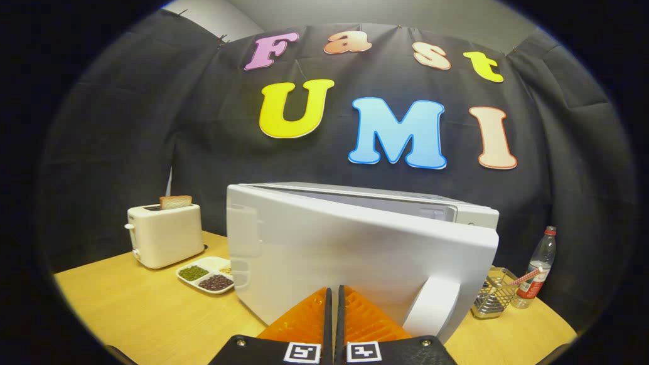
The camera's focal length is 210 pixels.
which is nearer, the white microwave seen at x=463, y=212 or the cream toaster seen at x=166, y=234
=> The white microwave.
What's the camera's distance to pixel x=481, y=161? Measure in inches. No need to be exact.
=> About 22 in.
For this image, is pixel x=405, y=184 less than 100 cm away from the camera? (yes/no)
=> Yes.
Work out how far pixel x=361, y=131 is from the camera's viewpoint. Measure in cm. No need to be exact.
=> About 70 cm.
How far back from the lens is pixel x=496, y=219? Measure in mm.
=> About 199 mm.
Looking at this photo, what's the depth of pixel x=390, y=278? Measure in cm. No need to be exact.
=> About 12 cm.
